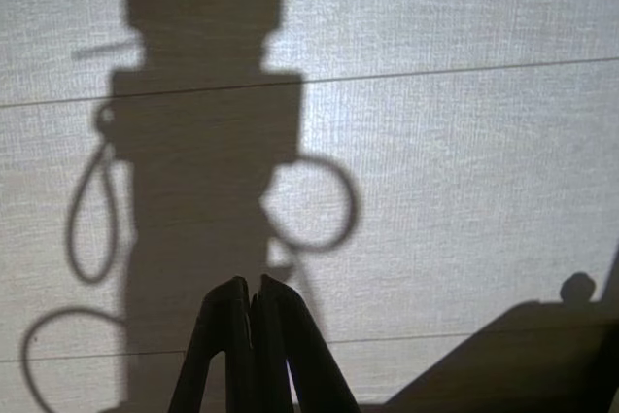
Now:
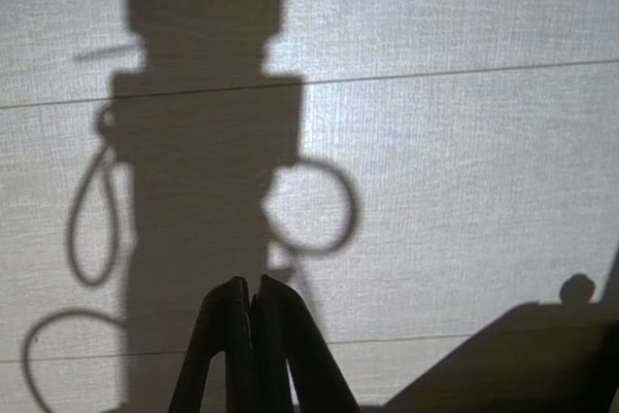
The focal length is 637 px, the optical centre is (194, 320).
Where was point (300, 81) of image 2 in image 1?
[300, 79]
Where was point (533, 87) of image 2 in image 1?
[534, 86]
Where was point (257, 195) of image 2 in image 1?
[256, 194]
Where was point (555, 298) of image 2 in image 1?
[555, 297]
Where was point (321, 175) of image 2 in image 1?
[321, 174]
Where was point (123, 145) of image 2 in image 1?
[122, 143]
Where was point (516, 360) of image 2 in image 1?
[516, 358]
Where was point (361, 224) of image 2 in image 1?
[361, 223]
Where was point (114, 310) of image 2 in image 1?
[113, 309]
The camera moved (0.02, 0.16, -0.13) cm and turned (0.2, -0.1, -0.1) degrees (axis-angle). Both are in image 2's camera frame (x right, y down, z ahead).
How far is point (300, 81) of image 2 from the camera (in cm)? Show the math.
In image 1: (300, 79)
Lens distortion: small
With the camera's turn undone = (300, 79) rotated by (-0.2, 0.1, 0.1) degrees = (301, 82)
Disparity in x = 301 - 300 = 1 px, too small to triangulate
Estimated depth ≈ 42.9 cm
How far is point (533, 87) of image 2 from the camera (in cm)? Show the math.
In image 1: (534, 86)
Lens distortion: small
With the camera's turn undone = (534, 86) rotated by (-0.2, 0.1, 0.1) degrees = (535, 89)
Disparity in x = 535 - 533 = 2 px, too small to triangulate
Estimated depth ≈ 42.6 cm
